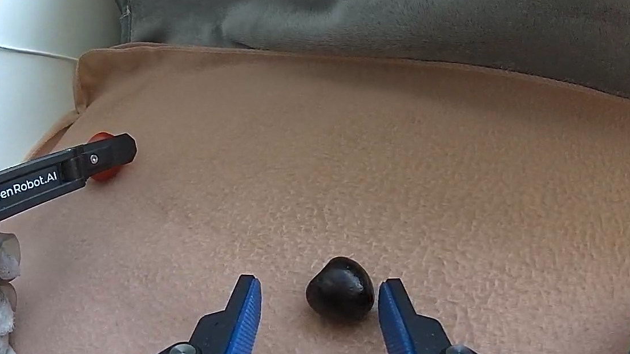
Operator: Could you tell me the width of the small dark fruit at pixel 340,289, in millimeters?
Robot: 24 mm
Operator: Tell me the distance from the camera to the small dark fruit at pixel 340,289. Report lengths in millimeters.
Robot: 125 mm
